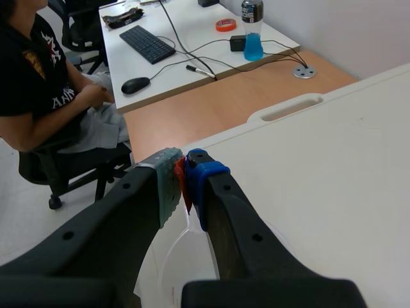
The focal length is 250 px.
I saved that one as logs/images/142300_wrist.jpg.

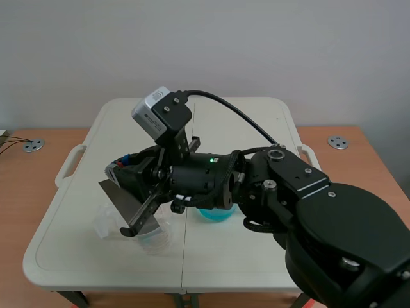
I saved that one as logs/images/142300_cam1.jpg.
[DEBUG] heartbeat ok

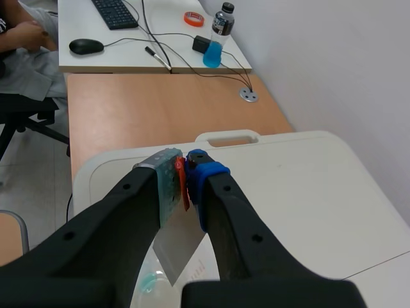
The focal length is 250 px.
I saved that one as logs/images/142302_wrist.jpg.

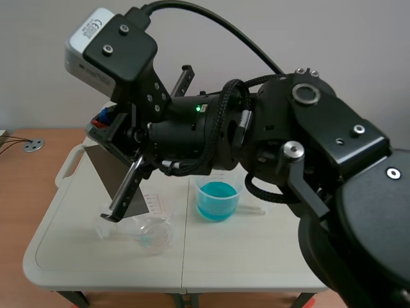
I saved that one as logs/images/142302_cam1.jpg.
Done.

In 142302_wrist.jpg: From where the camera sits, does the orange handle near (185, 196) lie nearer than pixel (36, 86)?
Yes.

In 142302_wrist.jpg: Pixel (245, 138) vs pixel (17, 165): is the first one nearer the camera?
Yes.

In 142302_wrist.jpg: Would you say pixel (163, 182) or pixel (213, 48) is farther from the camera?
Pixel (213, 48).

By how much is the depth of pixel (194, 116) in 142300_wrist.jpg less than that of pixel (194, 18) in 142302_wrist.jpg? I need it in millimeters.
343 mm.

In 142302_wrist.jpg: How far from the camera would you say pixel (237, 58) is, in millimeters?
~1000 mm.

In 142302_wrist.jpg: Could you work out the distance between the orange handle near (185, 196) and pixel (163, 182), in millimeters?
~21 mm.

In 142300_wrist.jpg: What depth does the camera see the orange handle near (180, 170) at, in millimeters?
~121 mm.

